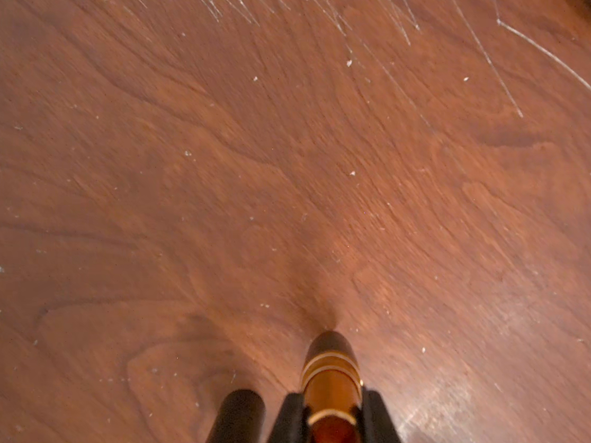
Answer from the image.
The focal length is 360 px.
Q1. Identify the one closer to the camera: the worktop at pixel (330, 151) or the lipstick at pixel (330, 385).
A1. lipstick

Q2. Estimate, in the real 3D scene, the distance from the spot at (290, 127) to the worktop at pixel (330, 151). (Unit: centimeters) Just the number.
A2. 2.1

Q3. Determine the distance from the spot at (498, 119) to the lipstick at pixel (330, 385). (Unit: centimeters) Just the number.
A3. 14.0

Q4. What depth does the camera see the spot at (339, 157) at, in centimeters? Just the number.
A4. 16.2

